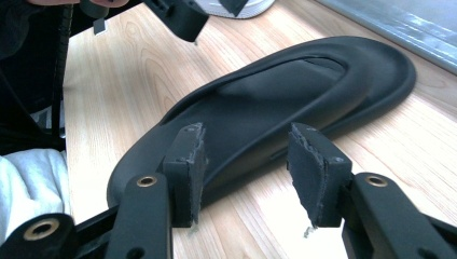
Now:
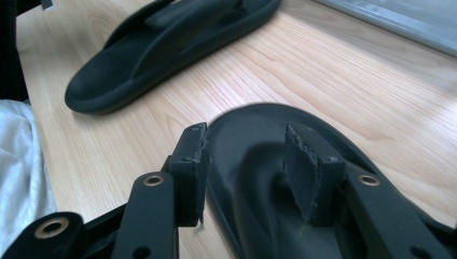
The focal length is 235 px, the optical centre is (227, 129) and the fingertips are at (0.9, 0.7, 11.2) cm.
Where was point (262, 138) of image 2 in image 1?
out of view
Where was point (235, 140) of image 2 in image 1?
out of view
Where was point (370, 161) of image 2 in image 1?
out of view
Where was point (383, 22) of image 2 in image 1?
out of view
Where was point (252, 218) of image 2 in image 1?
out of view
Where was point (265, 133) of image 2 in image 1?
out of view
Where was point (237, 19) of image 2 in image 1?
[364, 108]
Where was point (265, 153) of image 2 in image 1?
out of view
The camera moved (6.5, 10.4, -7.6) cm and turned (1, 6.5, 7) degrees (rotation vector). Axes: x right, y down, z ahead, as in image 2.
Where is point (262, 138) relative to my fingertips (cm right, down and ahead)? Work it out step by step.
Same point in image 1: out of view, so can't triangulate
Estimated depth ≈ 18.7 cm
Right of the camera = (x - centre x) × depth / focal length = (262 - 227) × 18.7 / 235 = 2.8 cm
Down from the camera = (y - centre y) × depth / focal length = (138 - 129) × 18.7 / 235 = 0.7 cm
From the fingertips = (right, down, depth) - fingertips = (2.8, 0.7, 18.7) - (0.9, 0.7, 11.2) = (1.9, 0.0, 7.5) cm
Between the fingers? no
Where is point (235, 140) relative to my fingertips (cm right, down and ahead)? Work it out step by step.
Same point in image 1: out of view, so can't triangulate
Estimated depth ≈ 19.1 cm
Right of the camera = (x - centre x) × depth / focal length = (235 - 227) × 19.1 / 235 = 0.7 cm
Down from the camera = (y - centre y) × depth / focal length = (140 - 129) × 19.1 / 235 = 0.9 cm
From the fingertips = (right, down, depth) - fingertips = (0.7, 0.9, 19.1) - (0.9, 0.7, 11.2) = (-0.2, 0.2, 7.9) cm
Between the fingers? no
